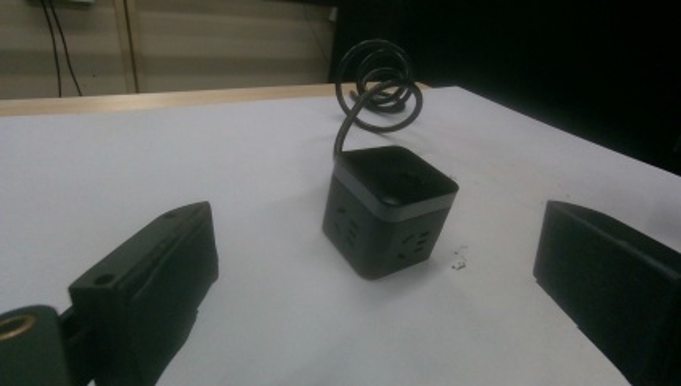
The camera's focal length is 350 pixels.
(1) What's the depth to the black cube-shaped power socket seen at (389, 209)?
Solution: 18.1 centimetres.
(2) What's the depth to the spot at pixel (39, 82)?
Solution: 111.8 centimetres.
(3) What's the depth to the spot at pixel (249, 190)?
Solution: 26.5 centimetres.
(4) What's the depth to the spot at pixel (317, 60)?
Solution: 177.4 centimetres.
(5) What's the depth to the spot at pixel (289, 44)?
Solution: 162.9 centimetres.
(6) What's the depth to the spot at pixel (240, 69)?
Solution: 155.1 centimetres.
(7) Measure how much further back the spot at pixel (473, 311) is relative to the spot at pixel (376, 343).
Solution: 2.9 centimetres.
